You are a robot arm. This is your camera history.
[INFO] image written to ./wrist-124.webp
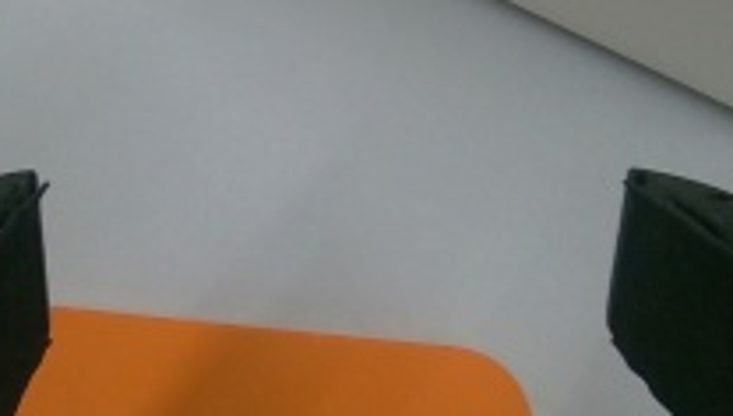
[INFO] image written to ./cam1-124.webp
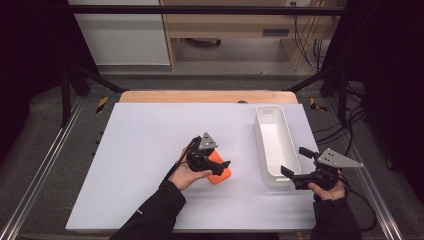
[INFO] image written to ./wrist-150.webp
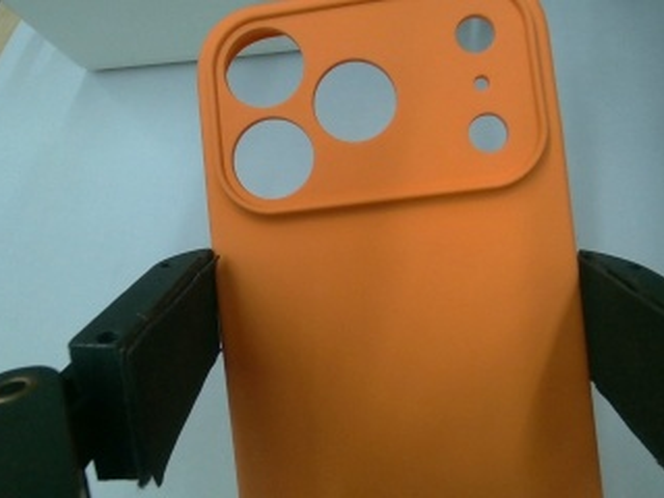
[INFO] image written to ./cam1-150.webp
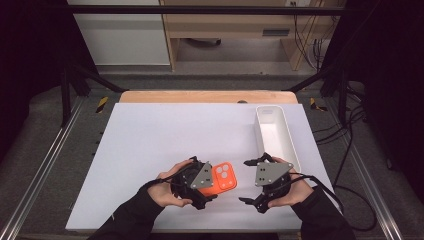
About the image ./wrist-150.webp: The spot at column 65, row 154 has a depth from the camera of 30.7 centimetres.
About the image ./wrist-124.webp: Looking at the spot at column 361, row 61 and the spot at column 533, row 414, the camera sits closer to the spot at column 533, row 414.
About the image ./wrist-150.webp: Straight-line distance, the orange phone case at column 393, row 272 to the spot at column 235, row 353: 3.5 centimetres.
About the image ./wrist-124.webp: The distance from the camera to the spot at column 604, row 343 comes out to 18.6 centimetres.
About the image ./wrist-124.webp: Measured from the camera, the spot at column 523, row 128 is 21.6 centimetres away.
